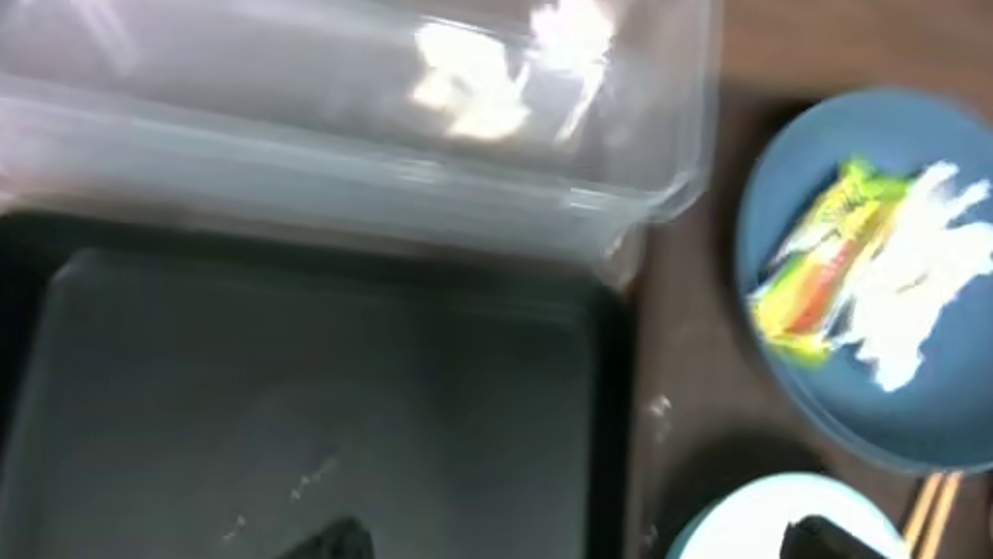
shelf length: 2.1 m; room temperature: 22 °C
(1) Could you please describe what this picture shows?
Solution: A blurry view from above shows a clear plastic container, a dark tray, a blue plate holding a colourful wrapper and something white and crumpled, part of a round white item, and two thin sticks on a brown surface.
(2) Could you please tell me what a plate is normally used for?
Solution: A plate is normally used for holding or serving food.
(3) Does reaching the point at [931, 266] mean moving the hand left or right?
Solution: Right.
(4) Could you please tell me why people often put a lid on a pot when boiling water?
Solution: A lid keeps the heat in, so the water boils faster.
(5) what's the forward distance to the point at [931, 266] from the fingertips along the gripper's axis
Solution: 25.0 centimetres from the fingertips.
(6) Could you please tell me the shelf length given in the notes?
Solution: The shelf length is given as 2.1 m.
